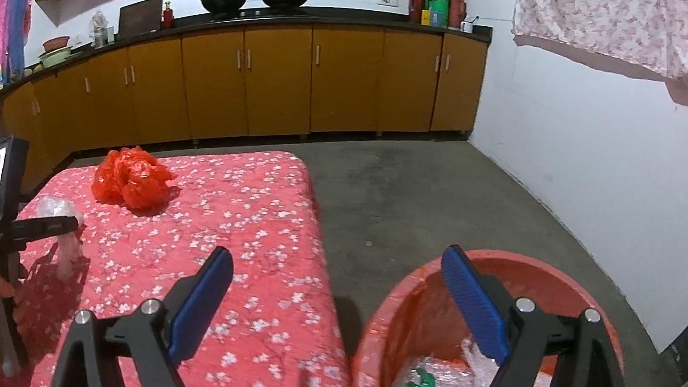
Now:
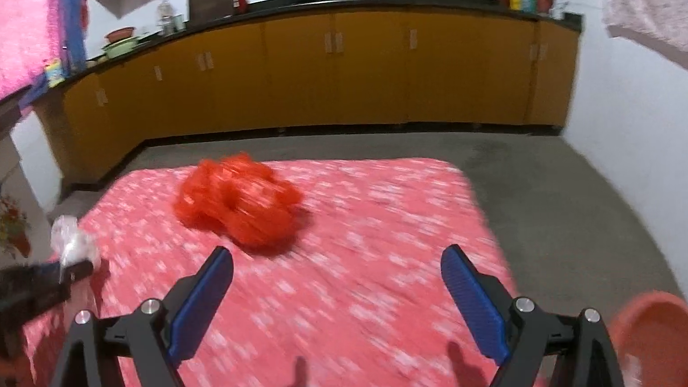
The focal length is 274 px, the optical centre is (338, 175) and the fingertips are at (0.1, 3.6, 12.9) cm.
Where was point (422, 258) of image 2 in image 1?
[245, 214]
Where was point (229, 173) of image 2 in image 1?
[124, 157]
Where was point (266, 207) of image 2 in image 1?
[144, 178]
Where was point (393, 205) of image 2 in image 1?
[236, 181]
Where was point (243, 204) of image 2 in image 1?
[131, 176]
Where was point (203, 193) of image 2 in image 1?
[109, 173]
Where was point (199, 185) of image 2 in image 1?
[107, 168]
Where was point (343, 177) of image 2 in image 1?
[207, 165]
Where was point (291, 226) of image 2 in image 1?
[164, 195]
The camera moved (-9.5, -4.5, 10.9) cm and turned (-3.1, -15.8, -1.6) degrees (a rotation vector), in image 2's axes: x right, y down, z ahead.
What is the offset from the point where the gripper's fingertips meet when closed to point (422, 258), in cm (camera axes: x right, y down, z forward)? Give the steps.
Match in image 1: (245, 214)
Lens distortion: too large to triangulate
Estimated depth ≈ 22.0 cm
Right of the camera ≈ 7.2 cm
Down from the camera ≈ 7.1 cm
Offset = (right, down, depth) − fingertips = (7.2, 7.1, 22.0) − (0.1, 3.6, 12.9) = (7.1, 3.5, 9.1) cm
Would the fingertips close on that exact spot? no
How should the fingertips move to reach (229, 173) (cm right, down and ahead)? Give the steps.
Match in image 1: (124, 157)
Lens distortion: too large to triangulate
Estimated depth ≈ 23.4 cm
Right of the camera ≈ -9.9 cm
Down from the camera ≈ -0.2 cm
Offset = (right, down, depth) − fingertips = (-9.9, -0.2, 23.4) − (0.1, 3.6, 12.9) = (-10.0, -3.8, 10.5) cm
Would the fingertips close on that exact spot? no
